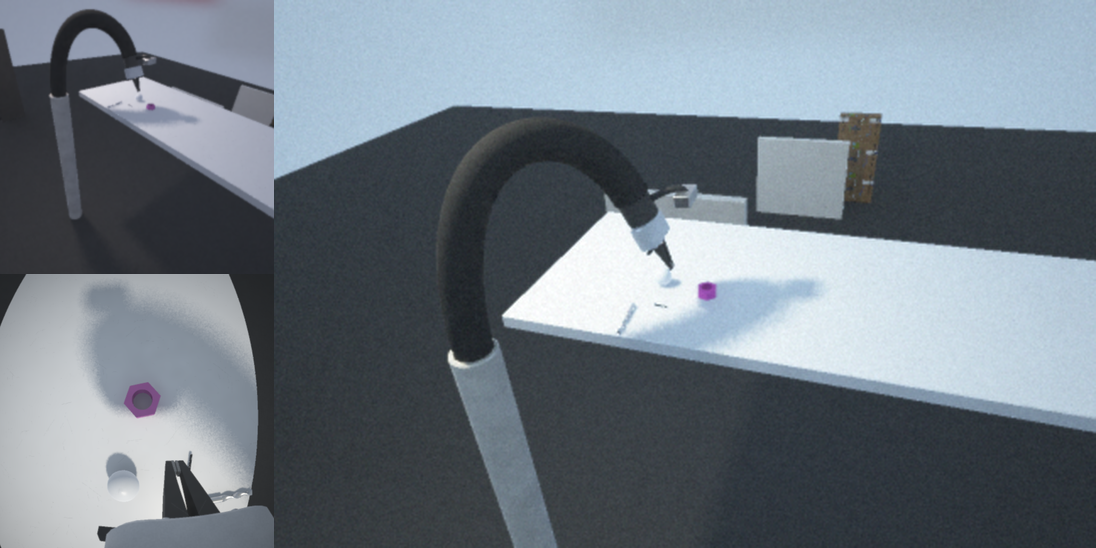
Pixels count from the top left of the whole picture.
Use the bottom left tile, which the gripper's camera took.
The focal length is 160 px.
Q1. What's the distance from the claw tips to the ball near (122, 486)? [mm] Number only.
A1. 70

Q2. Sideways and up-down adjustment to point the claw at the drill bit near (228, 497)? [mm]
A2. right: 97, then down: 90

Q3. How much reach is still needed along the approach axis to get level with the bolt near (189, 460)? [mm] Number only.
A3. 57

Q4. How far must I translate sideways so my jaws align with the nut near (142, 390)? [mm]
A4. left: 26

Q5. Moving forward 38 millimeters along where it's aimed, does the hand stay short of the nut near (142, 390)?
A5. Yes

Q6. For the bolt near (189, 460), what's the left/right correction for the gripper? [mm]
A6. right: 36

